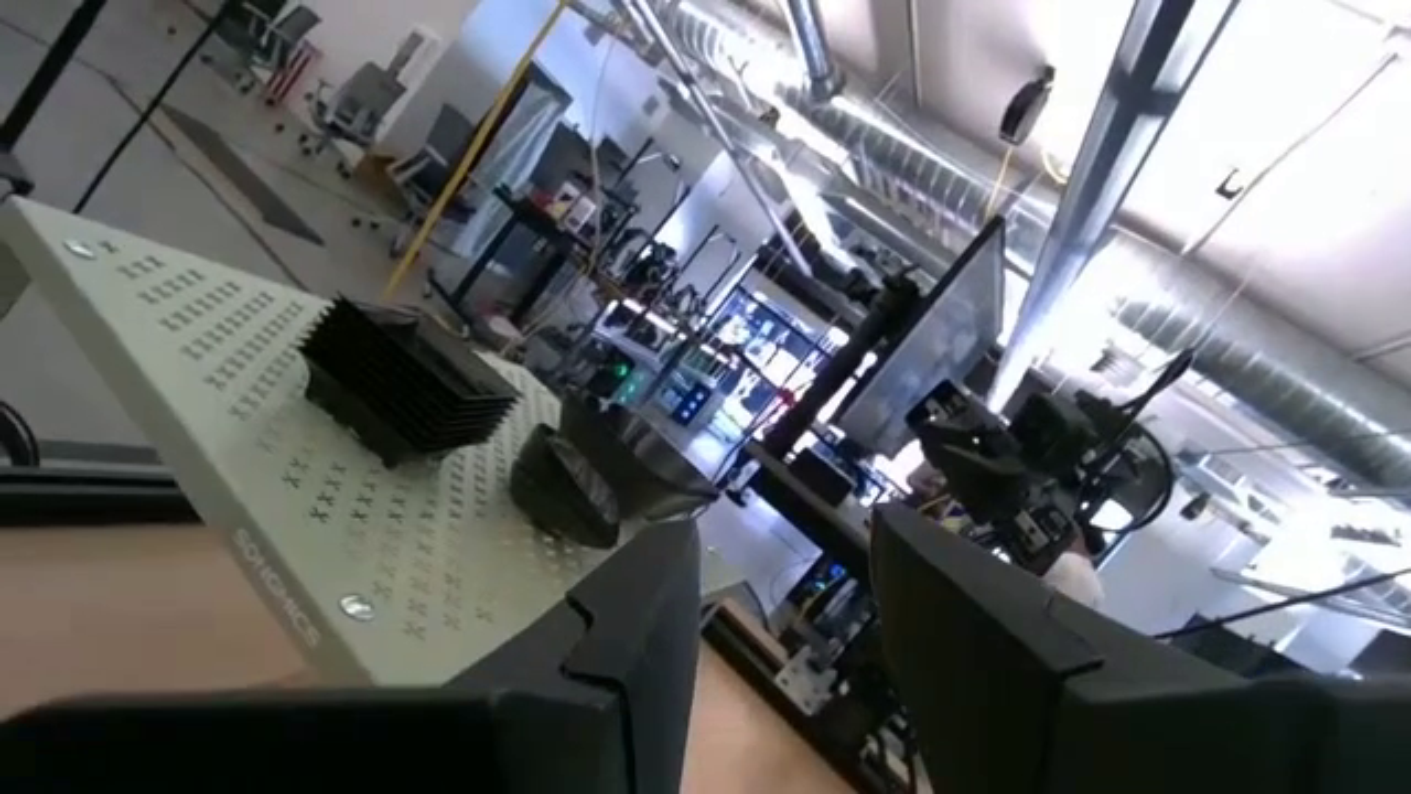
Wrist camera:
For the ribbed square plate at pixel <408, 376>, the width is 0.071 m.
Of the teardrop plate at pixel <578, 473> and the ribbed square plate at pixel <408, 376>, the lower depth value goes to the ribbed square plate.
A straight line from the teardrop plate at pixel <578, 473> to the ribbed square plate at pixel <408, 376> would be 0.103 m long.
